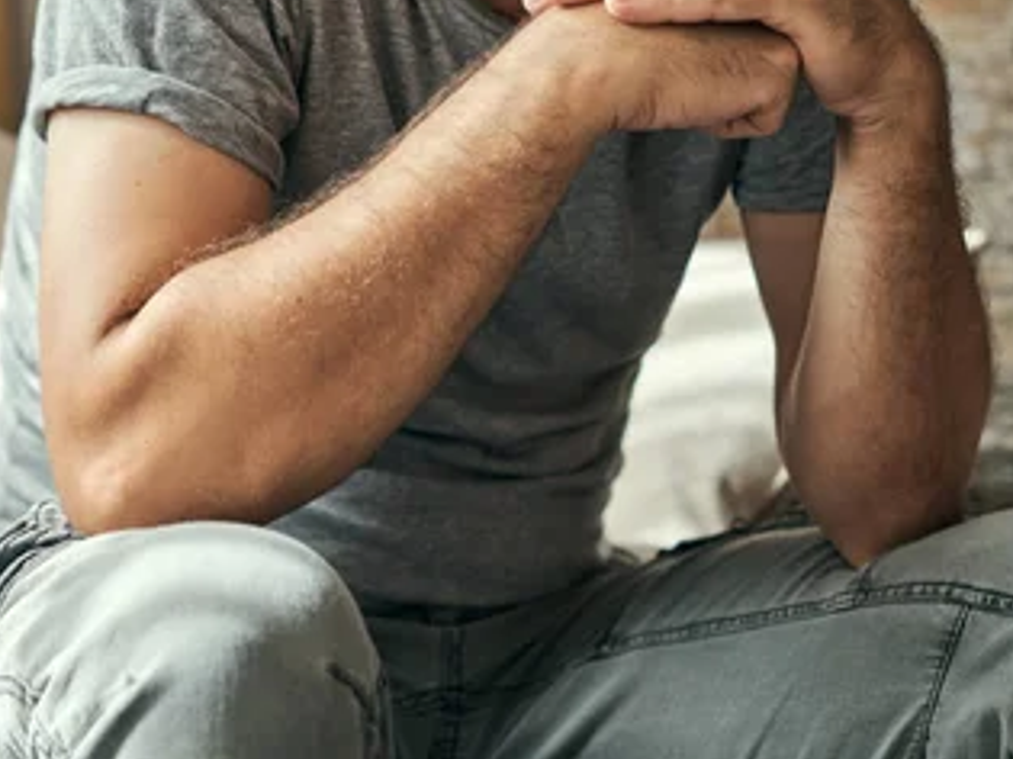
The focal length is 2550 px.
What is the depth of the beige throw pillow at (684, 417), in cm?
193.7
